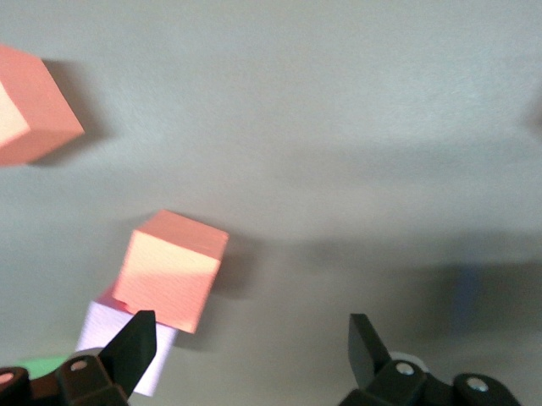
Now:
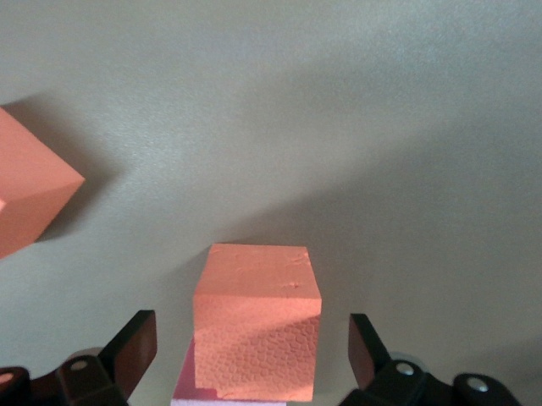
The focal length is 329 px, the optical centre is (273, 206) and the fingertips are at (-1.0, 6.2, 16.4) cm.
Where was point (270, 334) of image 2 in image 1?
[178, 274]
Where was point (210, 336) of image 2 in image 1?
[137, 263]
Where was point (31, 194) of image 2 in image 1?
[46, 129]
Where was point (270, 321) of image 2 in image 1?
[181, 266]
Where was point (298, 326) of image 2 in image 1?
[198, 275]
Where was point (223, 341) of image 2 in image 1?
[145, 270]
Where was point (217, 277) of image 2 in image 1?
[156, 227]
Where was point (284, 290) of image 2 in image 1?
[198, 248]
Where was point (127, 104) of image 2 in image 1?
[134, 90]
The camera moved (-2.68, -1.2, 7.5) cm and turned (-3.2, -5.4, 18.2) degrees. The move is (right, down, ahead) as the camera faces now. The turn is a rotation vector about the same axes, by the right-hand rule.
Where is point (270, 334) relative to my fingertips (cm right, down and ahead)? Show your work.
In image 1: (178, 274)
Lens distortion: small
With the camera's turn undone = (178, 274) rotated by (3.2, 5.4, -18.2) degrees = (233, 275)
Disparity in y = 275 - 334 = -59 px
Pixels from centre = 275 - 206 = 69 px
Depth = (focal length * move down - pixels from centre * move ahead) / disparity = (329 * (-1.2) - 69 * 7.5) / (-59) = (-394.8 - 517.5) / (-59) = -912.3 / (-59) = 15.5 cm
Right of the camera = (x - centre x) * depth / focal length = (270 - 273) * 15.5 / 329 = -0.1 cm
Down from the camera = (y - centre y) * depth / focal length = (334 - 206) * 15.5 / 329 = 6.0 cm
Offset = (right, down, depth) - fingertips = (-0.1, 6.0, 15.5) - (-1.0, 6.2, 16.4) = (0.9, -0.2, -0.9) cm
Between the fingers? yes
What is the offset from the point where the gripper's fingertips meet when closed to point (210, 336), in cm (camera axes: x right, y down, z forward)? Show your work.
In image 1: (137, 263)
Lens distortion: small
With the camera's turn undone = (137, 263) rotated by (3.2, 5.4, -18.2) degrees = (193, 276)
Disparity in y = 276 - 336 = -60 px
Pixels from centre = 276 - 206 = 70 px
Depth = (focal length * move down - pixels from centre * move ahead) / disparity = (329 * (-1.2) - 70 * 7.5) / (-60) = (-394.8 - 525) / (-60) = -919.8 / (-60) = 15.3 cm
Right of the camera = (x - centre x) * depth / focal length = (210 - 273) * 15.3 / 329 = -2.9 cm
Down from the camera = (y - centre y) * depth / focal length = (336 - 206) * 15.3 / 329 = 6.0 cm
Offset = (right, down, depth) - fingertips = (-2.9, 6.0, 15.3) - (-1.0, 6.2, 16.4) = (-1.9, -0.2, -1.1) cm
Between the fingers? yes
